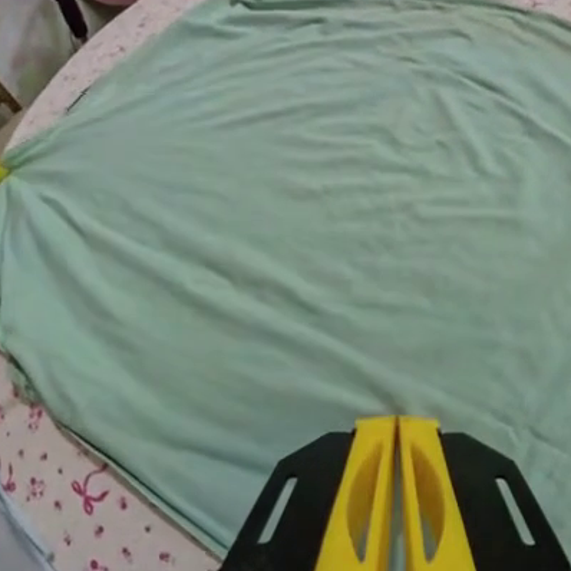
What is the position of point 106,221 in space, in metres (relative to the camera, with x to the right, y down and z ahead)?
(-0.138, -0.055, 0.313)

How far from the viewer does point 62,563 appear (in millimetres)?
192

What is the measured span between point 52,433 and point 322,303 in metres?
0.19

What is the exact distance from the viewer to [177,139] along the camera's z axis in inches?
13.34

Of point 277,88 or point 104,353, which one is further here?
point 277,88

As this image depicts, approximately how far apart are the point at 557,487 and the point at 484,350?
7.3 centimetres

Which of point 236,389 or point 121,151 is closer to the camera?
point 236,389

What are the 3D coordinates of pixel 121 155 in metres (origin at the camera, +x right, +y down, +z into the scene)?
(-0.147, -0.121, 0.358)

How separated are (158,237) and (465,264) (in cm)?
19.7

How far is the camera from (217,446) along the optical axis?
19.0 centimetres

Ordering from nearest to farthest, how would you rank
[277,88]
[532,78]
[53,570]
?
[53,570]
[532,78]
[277,88]

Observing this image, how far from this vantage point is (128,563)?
17.9cm

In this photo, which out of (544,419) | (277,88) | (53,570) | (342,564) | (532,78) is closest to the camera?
(342,564)

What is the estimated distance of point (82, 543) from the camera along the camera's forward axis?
194 mm

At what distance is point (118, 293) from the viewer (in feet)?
0.88

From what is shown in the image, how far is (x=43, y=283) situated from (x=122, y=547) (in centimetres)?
21.8

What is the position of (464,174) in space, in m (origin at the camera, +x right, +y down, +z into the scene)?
(0.103, -0.073, 0.234)

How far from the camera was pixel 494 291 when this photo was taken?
0.19m

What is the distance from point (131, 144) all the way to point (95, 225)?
9.2cm

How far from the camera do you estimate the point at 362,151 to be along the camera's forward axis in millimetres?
266

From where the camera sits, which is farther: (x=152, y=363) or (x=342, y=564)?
(x=152, y=363)

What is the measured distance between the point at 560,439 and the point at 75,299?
31.7 centimetres

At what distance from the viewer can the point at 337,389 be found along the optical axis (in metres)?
0.19
